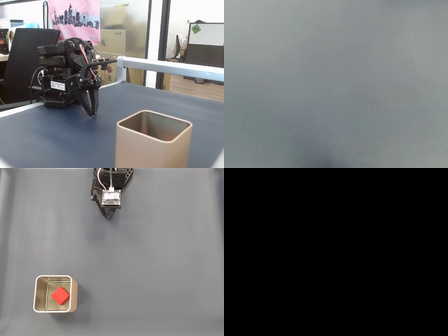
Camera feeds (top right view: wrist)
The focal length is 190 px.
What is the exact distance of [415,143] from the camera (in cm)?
11.9

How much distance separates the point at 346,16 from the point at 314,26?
2.2 centimetres

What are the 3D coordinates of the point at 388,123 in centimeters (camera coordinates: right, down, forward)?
(3.2, 2.5, 12.1)

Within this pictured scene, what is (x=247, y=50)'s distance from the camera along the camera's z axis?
0.125m

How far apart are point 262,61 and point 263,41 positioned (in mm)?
14

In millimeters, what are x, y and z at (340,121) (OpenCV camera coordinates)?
(3, 24, 118)

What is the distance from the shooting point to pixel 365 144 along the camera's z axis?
4.55 inches

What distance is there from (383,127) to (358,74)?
0.037 m

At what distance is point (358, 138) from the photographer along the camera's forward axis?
116 millimetres

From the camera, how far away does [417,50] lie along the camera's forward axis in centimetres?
13.6

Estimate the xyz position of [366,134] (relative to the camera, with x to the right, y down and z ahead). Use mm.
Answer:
(18, 32, 117)

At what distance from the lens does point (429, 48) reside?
137 millimetres

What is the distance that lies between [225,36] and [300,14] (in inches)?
2.07

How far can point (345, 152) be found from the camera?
113mm

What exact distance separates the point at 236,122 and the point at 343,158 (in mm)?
70

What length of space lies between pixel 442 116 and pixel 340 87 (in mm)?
66

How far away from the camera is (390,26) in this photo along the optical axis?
13.9cm

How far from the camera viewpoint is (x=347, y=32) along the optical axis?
0.135 metres
